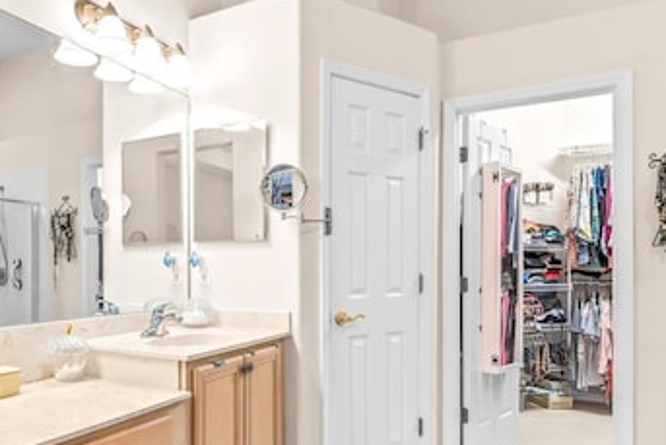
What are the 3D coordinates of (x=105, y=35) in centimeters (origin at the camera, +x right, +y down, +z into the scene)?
(-95, -78, 220)

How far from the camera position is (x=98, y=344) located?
6.56 ft

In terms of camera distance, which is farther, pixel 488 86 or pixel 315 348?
pixel 488 86

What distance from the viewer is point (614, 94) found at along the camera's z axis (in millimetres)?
3032

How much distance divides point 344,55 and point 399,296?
1222 mm

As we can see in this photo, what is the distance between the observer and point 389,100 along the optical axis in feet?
9.55

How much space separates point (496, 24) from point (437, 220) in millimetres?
1212

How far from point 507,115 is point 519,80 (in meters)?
2.09

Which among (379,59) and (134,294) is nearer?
(134,294)

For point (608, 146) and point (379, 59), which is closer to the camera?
point (379, 59)

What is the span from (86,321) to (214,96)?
50.7 inches

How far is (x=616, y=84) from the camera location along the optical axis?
3.01m

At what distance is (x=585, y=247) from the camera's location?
503 cm

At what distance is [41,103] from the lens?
194 centimetres

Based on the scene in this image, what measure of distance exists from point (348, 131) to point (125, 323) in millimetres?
1392

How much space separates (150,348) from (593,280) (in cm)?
422

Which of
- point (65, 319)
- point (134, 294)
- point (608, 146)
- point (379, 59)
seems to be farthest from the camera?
point (608, 146)

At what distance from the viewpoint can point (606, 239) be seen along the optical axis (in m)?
4.87

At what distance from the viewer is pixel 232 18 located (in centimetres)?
270

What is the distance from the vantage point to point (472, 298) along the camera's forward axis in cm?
328

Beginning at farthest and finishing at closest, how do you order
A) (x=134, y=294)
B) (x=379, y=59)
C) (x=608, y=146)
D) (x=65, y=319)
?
(x=608, y=146), (x=379, y=59), (x=134, y=294), (x=65, y=319)

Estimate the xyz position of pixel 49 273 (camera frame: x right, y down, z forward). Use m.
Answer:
(-1.08, 0.19, 1.91)

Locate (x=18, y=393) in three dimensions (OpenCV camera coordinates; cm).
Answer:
(-104, 56, 161)
